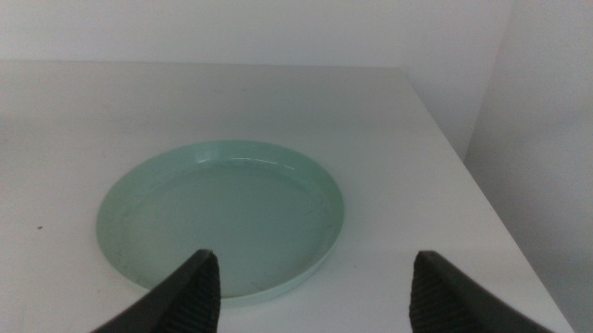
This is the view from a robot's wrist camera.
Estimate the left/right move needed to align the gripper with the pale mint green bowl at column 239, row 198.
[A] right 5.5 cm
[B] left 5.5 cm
B
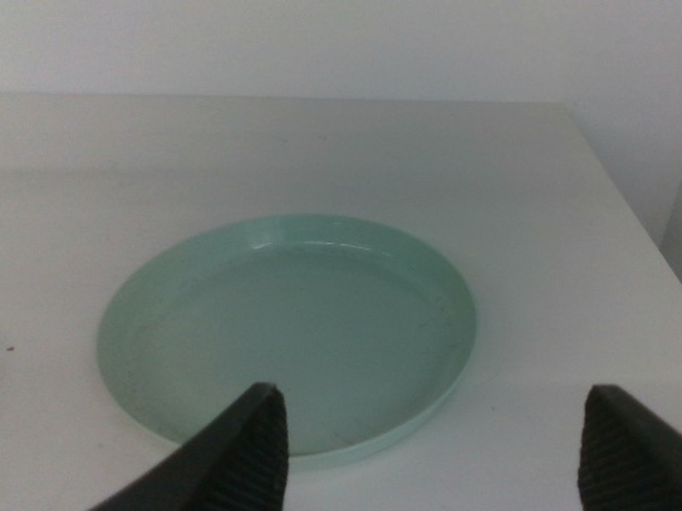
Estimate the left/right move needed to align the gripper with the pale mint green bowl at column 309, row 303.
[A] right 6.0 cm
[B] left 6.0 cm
B
